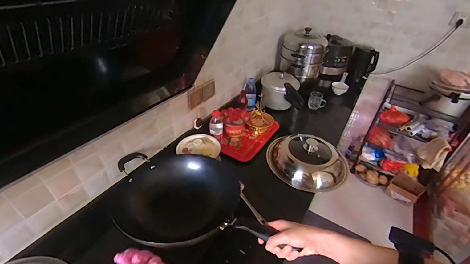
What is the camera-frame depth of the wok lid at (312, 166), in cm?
104.5
